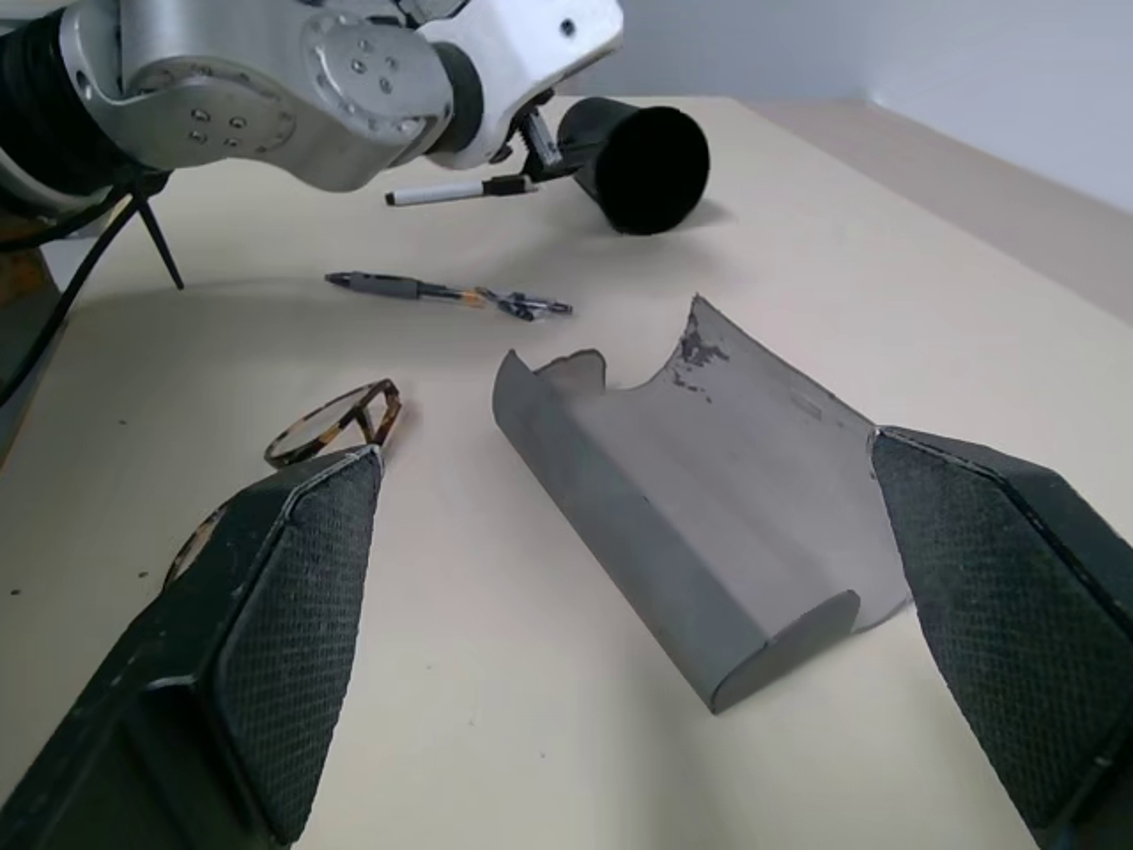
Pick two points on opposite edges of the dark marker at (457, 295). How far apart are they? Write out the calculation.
True size ≈ 13.6 cm
Endpoints: (328, 274), (571, 315)
Size in pixels = √((571 − 328)² + (315 − 274)²) = 246 px
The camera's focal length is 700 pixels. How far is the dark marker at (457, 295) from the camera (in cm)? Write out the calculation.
Distance = focal length × true size / size in pixels = 700 × 13.6 / 246 = 38.7 cm
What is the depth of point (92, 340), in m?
0.329
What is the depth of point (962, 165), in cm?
65.0
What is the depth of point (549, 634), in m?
0.220
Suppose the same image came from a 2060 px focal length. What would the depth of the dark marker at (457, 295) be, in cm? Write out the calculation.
Distance = focal length × true size / size in pixels = 2060 × 13.6 / 246 = 113.9 cm
